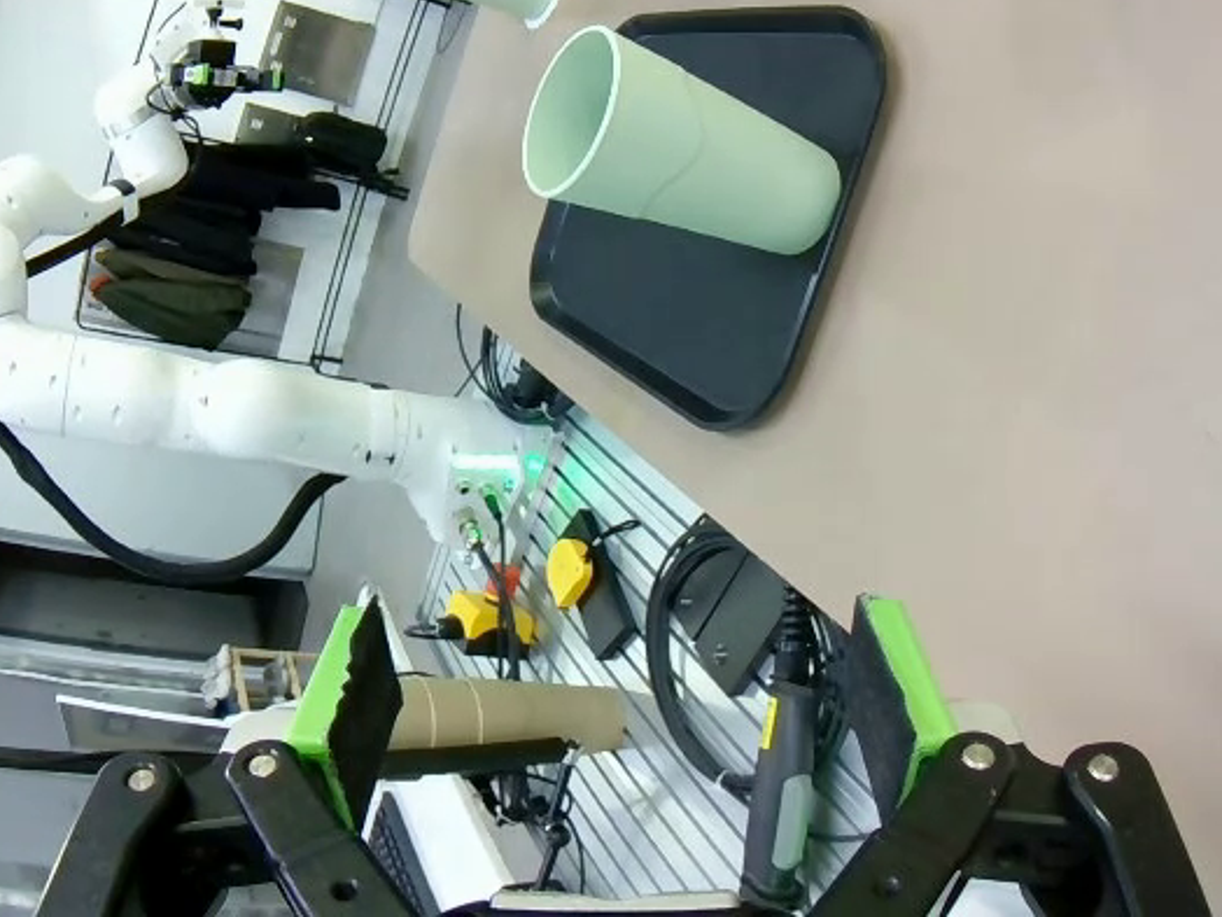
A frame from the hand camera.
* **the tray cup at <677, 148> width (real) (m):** 0.072
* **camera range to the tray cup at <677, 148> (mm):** 368
